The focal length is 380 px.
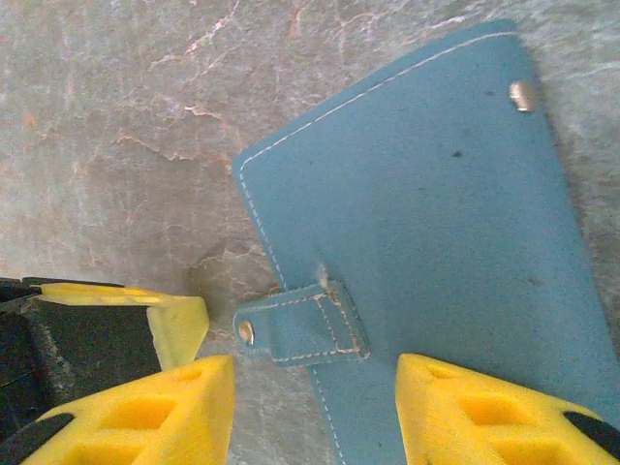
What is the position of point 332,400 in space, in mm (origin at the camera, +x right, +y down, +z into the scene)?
(6, 56, 123)

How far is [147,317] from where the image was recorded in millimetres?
133

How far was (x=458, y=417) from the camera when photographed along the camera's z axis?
62mm

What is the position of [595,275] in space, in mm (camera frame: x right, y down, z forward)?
(63, 10, 84)

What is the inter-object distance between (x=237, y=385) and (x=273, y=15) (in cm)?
14.8

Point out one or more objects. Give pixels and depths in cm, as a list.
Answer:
- card holder (426, 223): 9.2 cm

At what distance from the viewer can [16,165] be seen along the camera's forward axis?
1.007 feet

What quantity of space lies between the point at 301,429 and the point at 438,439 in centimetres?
9.6

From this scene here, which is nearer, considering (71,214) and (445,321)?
(445,321)

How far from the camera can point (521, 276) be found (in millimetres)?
81

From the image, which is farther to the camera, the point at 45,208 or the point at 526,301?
the point at 45,208

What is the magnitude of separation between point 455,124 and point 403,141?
13 millimetres

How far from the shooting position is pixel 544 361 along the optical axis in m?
0.080

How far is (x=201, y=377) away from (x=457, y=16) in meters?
0.103

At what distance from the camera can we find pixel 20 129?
0.949 feet

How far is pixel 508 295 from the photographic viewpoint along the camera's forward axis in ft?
0.272

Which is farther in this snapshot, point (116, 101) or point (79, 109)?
point (79, 109)

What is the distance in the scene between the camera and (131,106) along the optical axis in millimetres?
189
